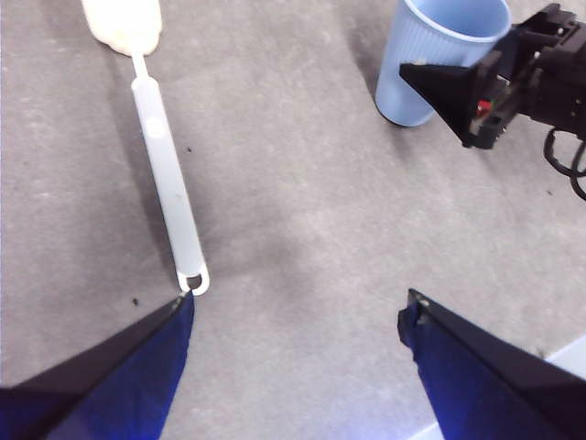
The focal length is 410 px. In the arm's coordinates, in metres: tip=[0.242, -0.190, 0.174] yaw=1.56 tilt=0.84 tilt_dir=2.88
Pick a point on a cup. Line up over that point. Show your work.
Cup: at (420, 41)
Spot straight below the gripper: (234, 364)
Gap right in the picture ≈ 0.107 m
Gap up in the picture ≈ 0.213 m
Picture right, in the arm's axes = (cos(yaw), sin(yaw)) = (cos(1.56), sin(1.56)) = (0.011, 1.000)
Picture up, in the arm's axes = (-sin(yaw), cos(yaw)) = (-1.000, 0.011)
Move = gap right × picture right + gap up × picture up = 0.107 × (0.011, 1.000) + 0.213 × (-1.000, 0.011) = (-0.212, 0.109) m
Goal = tip + move = (0.242, -0.190) + (-0.212, 0.109) = (0.030, -0.081) m
Distance to move = √((-0.212)² + 0.109²) = 0.238 m
Lined up before moving (within 0.02 m)? 0.238 ≥ 0.02, so no
